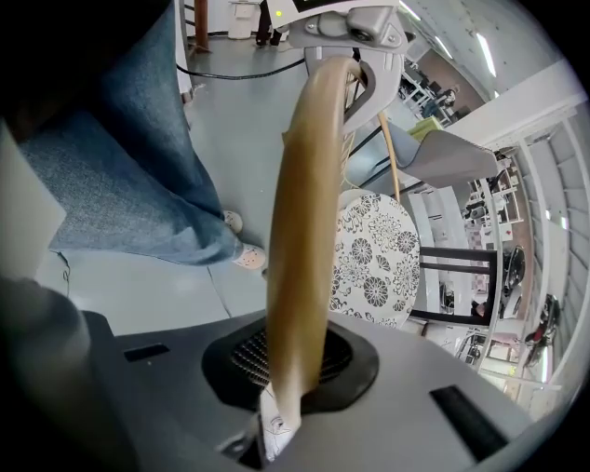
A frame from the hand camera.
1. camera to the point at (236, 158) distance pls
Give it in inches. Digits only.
29.7
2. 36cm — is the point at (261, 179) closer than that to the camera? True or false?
False.
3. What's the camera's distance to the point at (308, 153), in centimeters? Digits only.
6.1
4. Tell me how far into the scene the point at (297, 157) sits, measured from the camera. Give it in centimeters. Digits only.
6.2
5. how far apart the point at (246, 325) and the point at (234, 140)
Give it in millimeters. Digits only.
990
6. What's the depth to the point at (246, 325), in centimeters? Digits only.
7.6
